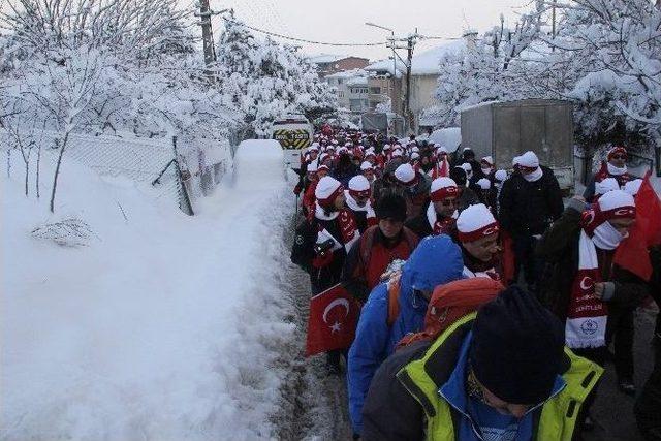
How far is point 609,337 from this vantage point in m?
4.41

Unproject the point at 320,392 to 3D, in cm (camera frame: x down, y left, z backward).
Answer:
(152, 9, -519)

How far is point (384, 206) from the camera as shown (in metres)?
4.12

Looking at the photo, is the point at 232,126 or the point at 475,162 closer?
the point at 475,162

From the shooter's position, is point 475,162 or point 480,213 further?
point 475,162

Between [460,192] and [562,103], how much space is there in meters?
10.8

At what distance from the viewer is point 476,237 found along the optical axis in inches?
143

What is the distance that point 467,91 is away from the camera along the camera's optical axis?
31156 millimetres

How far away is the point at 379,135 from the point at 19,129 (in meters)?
26.2

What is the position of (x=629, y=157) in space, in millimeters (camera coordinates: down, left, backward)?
(-1783, -8462, -16703)

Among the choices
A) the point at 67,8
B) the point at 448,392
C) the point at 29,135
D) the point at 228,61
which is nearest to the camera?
the point at 448,392

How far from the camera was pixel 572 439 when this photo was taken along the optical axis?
1.86 meters

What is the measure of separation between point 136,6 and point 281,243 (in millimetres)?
7063

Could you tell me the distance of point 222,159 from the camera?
741 inches

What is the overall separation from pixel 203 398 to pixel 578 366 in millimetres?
3048

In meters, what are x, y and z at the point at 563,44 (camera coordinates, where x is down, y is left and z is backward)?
(-4.07, -5.40, -13.67)

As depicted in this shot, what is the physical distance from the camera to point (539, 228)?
6.67m

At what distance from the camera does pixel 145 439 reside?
3707 millimetres

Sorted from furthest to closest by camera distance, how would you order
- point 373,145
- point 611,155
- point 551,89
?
point 373,145
point 551,89
point 611,155

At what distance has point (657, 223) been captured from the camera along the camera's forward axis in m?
4.13

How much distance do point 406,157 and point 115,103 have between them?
22.2 feet

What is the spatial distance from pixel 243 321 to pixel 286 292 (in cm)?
190

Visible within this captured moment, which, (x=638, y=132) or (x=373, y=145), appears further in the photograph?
(x=373, y=145)
